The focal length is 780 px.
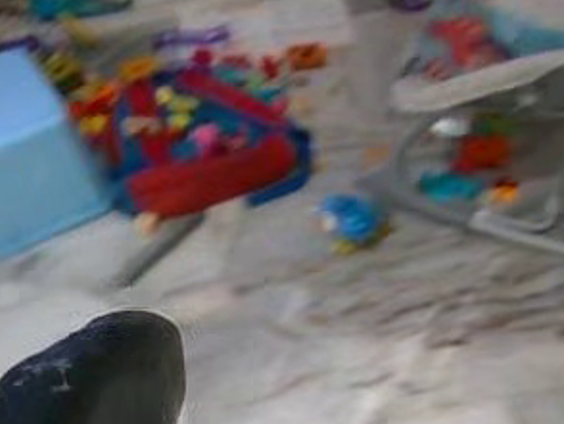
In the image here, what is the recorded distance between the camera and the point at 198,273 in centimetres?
118.4

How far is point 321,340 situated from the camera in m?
1.047

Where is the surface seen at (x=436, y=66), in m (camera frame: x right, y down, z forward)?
(0.224, -0.210, 1.139)

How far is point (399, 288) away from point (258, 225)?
0.268 m

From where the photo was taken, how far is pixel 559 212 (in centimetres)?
115.8

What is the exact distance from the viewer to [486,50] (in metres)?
1.152

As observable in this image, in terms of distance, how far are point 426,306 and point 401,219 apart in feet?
0.608

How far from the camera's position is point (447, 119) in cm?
116.2

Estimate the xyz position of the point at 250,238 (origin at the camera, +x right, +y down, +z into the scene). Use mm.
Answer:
(-47, 43, 1225)

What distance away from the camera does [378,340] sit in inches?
40.55

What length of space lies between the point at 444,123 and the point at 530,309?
319 millimetres

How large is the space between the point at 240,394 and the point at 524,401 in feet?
1.189

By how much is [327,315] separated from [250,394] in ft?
0.523

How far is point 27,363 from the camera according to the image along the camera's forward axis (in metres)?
0.082

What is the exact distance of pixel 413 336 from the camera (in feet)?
3.364

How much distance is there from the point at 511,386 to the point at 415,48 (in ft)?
1.753

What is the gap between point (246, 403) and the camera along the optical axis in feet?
3.241

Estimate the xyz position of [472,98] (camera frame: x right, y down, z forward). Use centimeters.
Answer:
(26.1, -15.4, 106.3)
